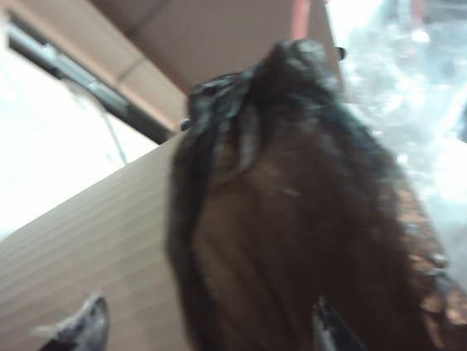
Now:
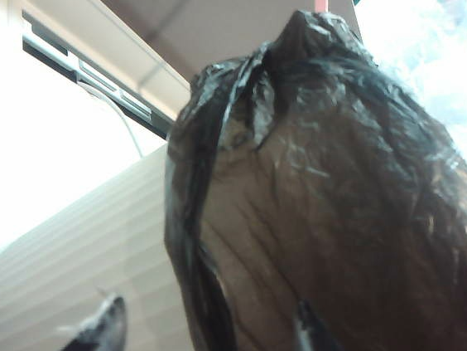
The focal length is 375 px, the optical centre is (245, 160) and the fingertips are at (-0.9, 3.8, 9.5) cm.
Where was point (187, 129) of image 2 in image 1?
[187, 156]
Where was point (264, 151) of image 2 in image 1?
[250, 175]
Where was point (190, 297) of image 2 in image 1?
[183, 296]
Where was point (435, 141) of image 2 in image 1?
[383, 167]
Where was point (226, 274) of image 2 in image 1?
[215, 274]
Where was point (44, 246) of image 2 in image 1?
[41, 244]
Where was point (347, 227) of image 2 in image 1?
[313, 237]
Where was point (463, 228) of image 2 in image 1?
[399, 237]
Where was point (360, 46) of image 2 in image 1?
[329, 81]
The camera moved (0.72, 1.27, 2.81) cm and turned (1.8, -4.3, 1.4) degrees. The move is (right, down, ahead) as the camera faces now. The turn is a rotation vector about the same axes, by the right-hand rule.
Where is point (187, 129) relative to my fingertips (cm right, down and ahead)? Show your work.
Match in image 1: (187, 156)
Lens distortion: small
Corrected for the turn = (187, 156) rotated by (-1.8, 4.3, -1.4) degrees = (216, 169)
Parallax in y = 169 - 129 = 40 px
Pixels from centre = 169 - 160 = 9 px
Depth = (focal length * move down - pixels from centre * move ahead) / parallax = (375 * 1.27 - 9 * 2.81) / 40 = (476.25 - 25.29) / 40 = 450.96 / 40 = 11.3 cm
Right of the camera = (x - centre x) * depth / focal length = (187 - 245) * 11.3 / 375 = -1.7 cm
Down from the camera = (y - centre y) * depth / focal length = (129 - 160) * 11.3 / 375 = -0.9 cm
Offset = (right, down, depth) - fingertips = (-1.7, -0.9, 11.3) - (-0.9, 3.8, 9.5) = (-0.8, -4.7, 1.8) cm
Is that point where the fingertips would close? no
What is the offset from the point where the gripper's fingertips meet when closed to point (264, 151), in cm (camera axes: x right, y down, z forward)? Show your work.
Match in image 1: (250, 175)
Lens distortion: small
Corrected for the turn = (250, 175) rotated by (-1.8, 4.3, -1.4) degrees = (279, 186)
Parallax in y = 186 - 151 = 35 px
Pixels from centre = 186 - 160 = 26 px
Depth = (focal length * move down - pixels from centre * move ahead) / parallax = (375 * 1.27 - 26 * 2.81) / 35 = (476.25 - 73.06) / 35 = 403.19 / 35 = 11.5 cm
Right of the camera = (x - centre x) * depth / focal length = (264 - 245) * 11.5 / 375 = 0.6 cm
Down from the camera = (y - centre y) * depth / focal length = (151 - 160) * 11.5 / 375 = -0.3 cm
Offset = (right, down, depth) - fingertips = (0.6, -0.3, 11.5) - (-0.9, 3.8, 9.5) = (1.5, -4.1, 2.0) cm
Is that point where the fingertips would close? no
